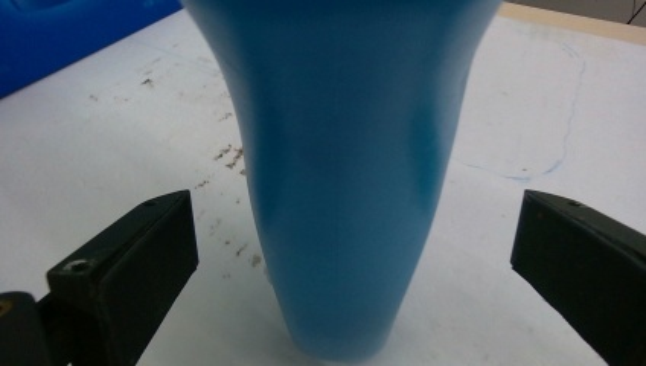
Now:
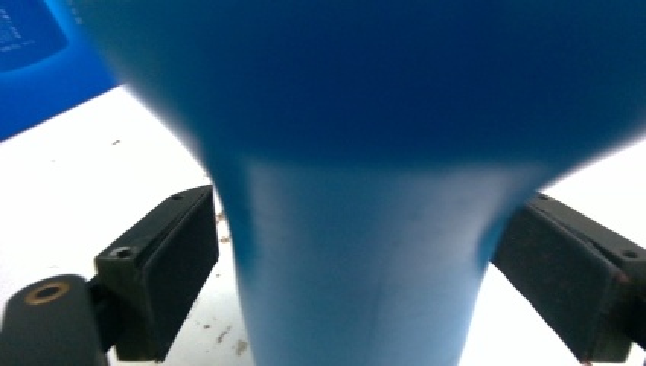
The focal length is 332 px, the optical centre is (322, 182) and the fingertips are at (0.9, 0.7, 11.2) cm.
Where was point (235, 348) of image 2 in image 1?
[251, 261]
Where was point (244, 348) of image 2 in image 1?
[258, 261]
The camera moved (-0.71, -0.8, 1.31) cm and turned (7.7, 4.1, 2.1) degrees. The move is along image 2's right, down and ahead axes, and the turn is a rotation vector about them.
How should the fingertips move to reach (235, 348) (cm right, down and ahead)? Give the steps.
Same point in image 1: (251, 261)
Lens distortion: small
Corrected for the turn = (251, 261) rotated by (-7.7, -4.1, -2.1) degrees = (226, 315)
Disparity in y = 315 - 348 = -33 px
Pixels from centre = 315 - 182 = 133 px
Depth = (focal length * move down - pixels from centre * move ahead) / disparity = (332 * (-0.8) - 133 * 1.31) / (-33) = (-265.6 - 174.23) / (-33) = -439.83 / (-33) = 13.3 cm
Right of the camera = (x - centre x) * depth / focal length = (235 - 322) * 13.3 / 332 = -3.5 cm
Down from the camera = (y - centre y) * depth / focal length = (348 - 182) * 13.3 / 332 = 6.7 cm
Offset = (right, down, depth) - fingertips = (-3.5, 6.7, 13.3) - (0.9, 0.7, 11.2) = (-4.4, 6.0, 2.1) cm
Between the fingers? no
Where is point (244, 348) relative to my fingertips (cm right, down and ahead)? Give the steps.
Same point in image 1: (258, 261)
Lens distortion: small
Corrected for the turn = (258, 261) rotated by (-7.7, -4.1, -2.1) degrees = (234, 315)
Disparity in y = 315 - 348 = -33 px
Pixels from centre = 315 - 182 = 133 px
Depth = (focal length * move down - pixels from centre * move ahead) / disparity = (332 * (-0.8) - 133 * 1.31) / (-33) = (-265.6 - 174.23) / (-33) = -439.83 / (-33) = 13.3 cm
Right of the camera = (x - centre x) * depth / focal length = (244 - 322) * 13.3 / 332 = -3.1 cm
Down from the camera = (y - centre y) * depth / focal length = (348 - 182) * 13.3 / 332 = 6.7 cm
Offset = (right, down, depth) - fingertips = (-3.1, 6.7, 13.3) - (0.9, 0.7, 11.2) = (-4.0, 6.0, 2.1) cm
Between the fingers? no
